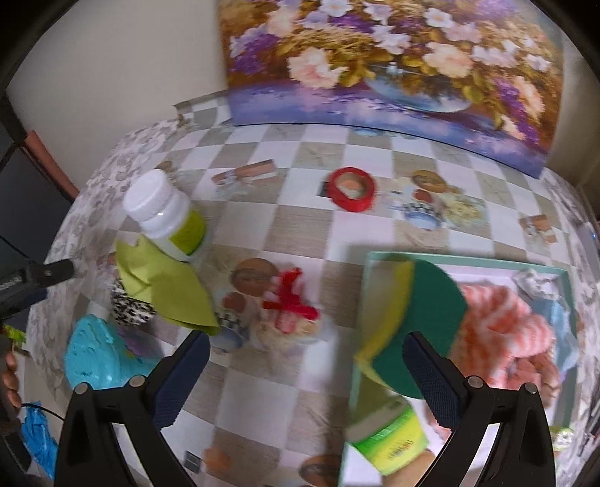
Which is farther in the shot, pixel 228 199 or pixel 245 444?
pixel 228 199

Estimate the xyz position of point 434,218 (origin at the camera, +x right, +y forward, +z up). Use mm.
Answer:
(153, 231, 31)

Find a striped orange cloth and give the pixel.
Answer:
(500, 330)

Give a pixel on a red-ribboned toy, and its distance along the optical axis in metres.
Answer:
[289,304], 0.185 metres

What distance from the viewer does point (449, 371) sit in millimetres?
63

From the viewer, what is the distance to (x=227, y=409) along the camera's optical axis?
0.531 feet

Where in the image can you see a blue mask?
(560, 322)

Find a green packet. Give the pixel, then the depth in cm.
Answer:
[390, 439], 10.1 cm

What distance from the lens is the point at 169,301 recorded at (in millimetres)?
175

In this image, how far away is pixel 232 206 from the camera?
0.277 meters

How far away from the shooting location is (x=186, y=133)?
40.7cm

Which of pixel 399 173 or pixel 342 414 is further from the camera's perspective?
pixel 399 173

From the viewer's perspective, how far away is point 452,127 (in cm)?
27.3

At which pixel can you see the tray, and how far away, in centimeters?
(362,300), 17.0 centimeters

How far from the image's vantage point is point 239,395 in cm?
16.9

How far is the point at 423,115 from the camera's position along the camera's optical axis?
0.279 metres

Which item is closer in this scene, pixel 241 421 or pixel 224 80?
pixel 241 421

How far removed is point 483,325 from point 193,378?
215mm

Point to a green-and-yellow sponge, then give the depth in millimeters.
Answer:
(431,306), 141 millimeters

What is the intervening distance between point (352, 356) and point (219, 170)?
298 millimetres

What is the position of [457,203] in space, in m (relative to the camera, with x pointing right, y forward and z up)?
(0.195, 0.237, 0.054)

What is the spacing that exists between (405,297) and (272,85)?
35.8 centimetres

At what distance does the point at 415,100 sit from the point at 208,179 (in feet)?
1.087
